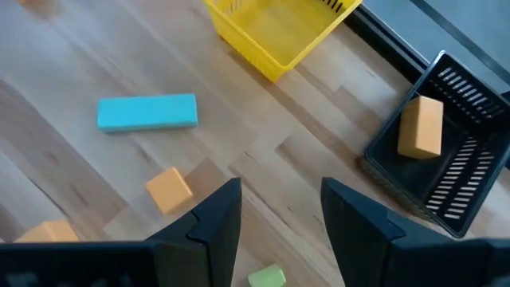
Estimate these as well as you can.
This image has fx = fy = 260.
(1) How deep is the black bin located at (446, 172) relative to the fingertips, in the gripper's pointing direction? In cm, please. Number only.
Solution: 16.1
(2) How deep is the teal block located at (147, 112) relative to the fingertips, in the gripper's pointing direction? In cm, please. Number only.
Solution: 14.3
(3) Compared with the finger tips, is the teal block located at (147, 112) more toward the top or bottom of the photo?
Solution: top
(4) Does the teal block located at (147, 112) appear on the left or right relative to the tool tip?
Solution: left
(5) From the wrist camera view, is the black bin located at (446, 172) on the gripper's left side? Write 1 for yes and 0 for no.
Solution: 0
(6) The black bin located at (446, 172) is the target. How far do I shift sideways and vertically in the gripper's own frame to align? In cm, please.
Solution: 19.7 right, then 7.4 down
